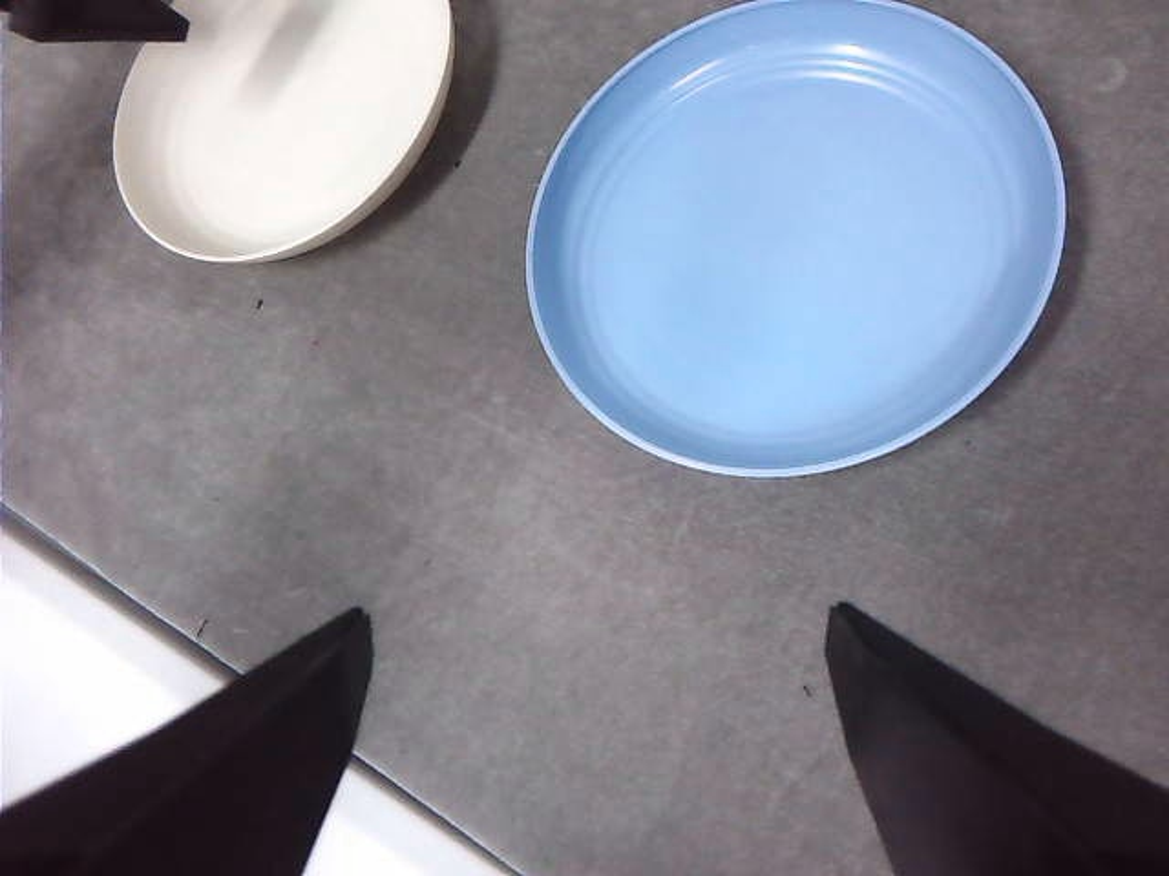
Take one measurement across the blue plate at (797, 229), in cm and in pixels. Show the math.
True size ~ 19.9 cm
Edge pixels: (528, 238), (1062, 238)
Apparent size = 1062 - 528 = 534 px
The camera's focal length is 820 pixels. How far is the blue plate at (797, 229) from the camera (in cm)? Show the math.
Distance from the camera = focal length * true size / apparent size = 820 * 19.9 / 534 = 30.6 cm
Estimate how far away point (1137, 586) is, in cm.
26.9
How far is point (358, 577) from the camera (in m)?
0.356
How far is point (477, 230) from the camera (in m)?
0.383
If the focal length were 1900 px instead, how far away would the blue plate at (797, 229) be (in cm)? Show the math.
Distance from the camera = focal length * true size / apparent size = 1900 * 19.9 / 534 = 70.8 cm
